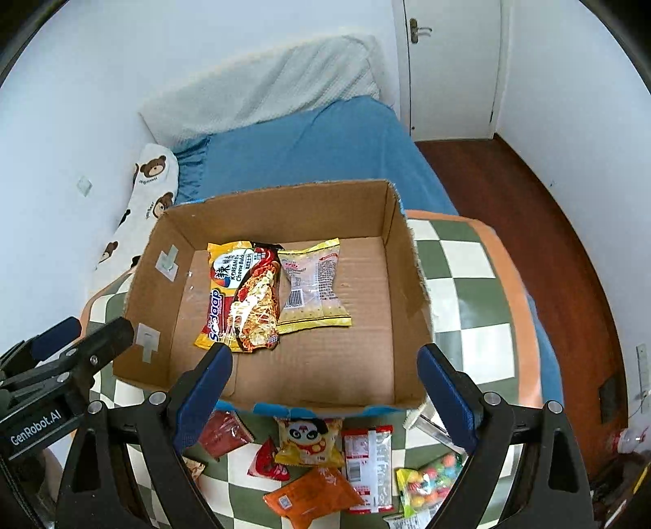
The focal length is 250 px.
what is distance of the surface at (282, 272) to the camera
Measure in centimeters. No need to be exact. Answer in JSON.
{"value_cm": 34}

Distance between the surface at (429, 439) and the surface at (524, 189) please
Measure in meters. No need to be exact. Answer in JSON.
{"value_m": 1.81}

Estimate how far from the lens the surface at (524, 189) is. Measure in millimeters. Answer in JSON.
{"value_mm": 1256}

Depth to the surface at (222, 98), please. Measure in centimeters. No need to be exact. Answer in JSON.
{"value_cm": 113}

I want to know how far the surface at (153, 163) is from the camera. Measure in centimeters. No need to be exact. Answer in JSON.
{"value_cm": 105}

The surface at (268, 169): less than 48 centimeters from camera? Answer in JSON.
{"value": false}

